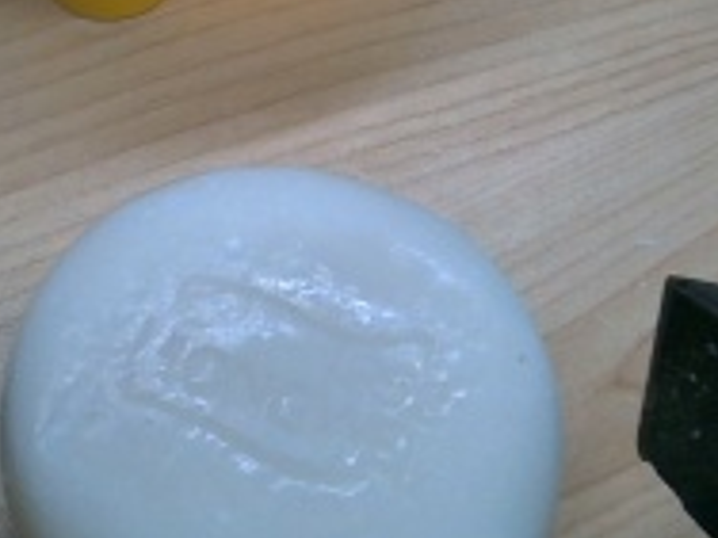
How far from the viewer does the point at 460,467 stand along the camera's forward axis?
0.093m

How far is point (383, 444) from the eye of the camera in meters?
0.092

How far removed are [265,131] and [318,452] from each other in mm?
80

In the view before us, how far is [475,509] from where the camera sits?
9.1 cm

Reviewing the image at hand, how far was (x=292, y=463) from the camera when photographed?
0.088 meters

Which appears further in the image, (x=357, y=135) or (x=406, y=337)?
(x=357, y=135)

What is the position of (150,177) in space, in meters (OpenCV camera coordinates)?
(-0.037, -0.016, 0.144)

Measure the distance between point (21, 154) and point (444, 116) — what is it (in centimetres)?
8.0

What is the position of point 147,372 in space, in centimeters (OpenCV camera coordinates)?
(-2.4, 1.1, 8.9)

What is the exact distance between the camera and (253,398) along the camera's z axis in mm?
91

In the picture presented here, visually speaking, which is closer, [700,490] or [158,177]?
[700,490]

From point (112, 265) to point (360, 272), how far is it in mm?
30

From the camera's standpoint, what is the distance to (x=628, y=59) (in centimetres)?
18.1

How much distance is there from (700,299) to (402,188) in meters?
0.073

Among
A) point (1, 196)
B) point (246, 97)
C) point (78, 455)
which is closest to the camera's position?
point (78, 455)

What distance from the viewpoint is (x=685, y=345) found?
8.9 cm

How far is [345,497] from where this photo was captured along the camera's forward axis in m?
0.088

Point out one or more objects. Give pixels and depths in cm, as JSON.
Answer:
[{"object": "white round soap-like puck", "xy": [280, 440], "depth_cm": 8.9}]
